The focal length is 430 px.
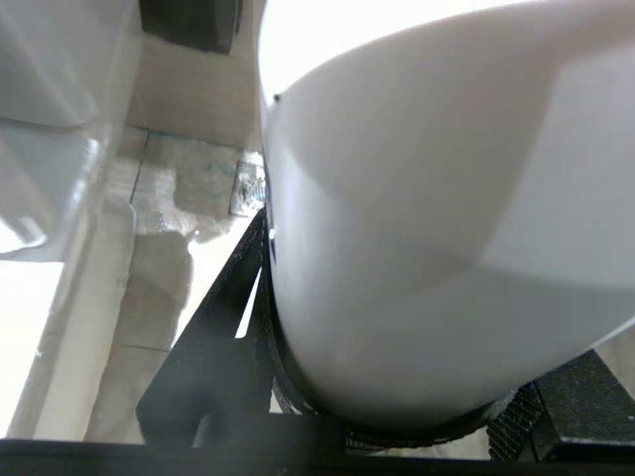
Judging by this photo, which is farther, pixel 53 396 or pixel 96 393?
pixel 96 393

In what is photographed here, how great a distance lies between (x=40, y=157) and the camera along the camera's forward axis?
28.7 centimetres

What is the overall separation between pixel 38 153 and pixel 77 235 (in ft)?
0.194

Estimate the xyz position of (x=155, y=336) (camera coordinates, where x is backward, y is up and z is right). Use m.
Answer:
(-0.686, -0.156, -0.258)

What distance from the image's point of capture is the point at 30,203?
24.9cm

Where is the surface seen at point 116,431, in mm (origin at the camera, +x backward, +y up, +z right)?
(-618, -278, -289)

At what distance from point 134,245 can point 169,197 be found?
0.112 m

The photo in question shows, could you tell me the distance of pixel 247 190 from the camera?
0.835 m

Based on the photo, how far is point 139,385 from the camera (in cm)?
65.1

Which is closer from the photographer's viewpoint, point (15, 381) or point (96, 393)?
point (15, 381)

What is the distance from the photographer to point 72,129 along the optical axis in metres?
0.296

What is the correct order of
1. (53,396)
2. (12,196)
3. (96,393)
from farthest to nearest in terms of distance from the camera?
1. (96,393)
2. (53,396)
3. (12,196)

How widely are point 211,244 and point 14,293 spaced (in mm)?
487

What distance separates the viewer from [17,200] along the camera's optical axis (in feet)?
0.782

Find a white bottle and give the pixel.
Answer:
(471, 217)

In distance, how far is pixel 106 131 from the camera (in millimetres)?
323

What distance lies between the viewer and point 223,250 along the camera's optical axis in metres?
0.769

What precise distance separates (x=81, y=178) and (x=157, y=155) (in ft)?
1.875
